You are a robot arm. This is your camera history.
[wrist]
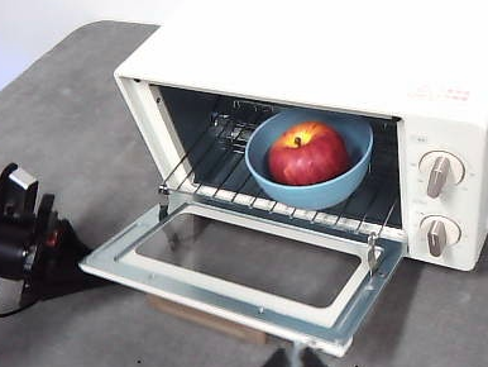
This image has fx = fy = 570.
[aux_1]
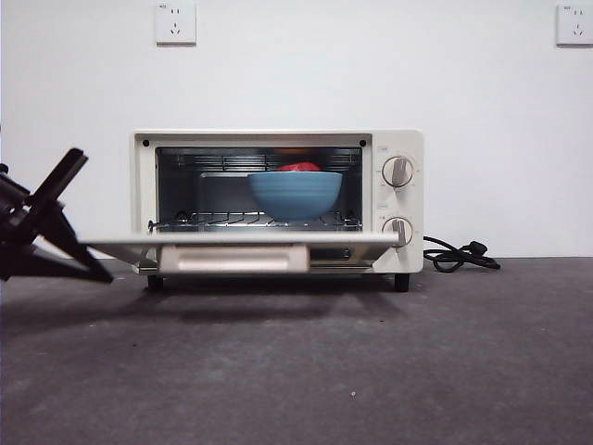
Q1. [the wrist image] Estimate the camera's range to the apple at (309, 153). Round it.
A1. About 53 centimetres.

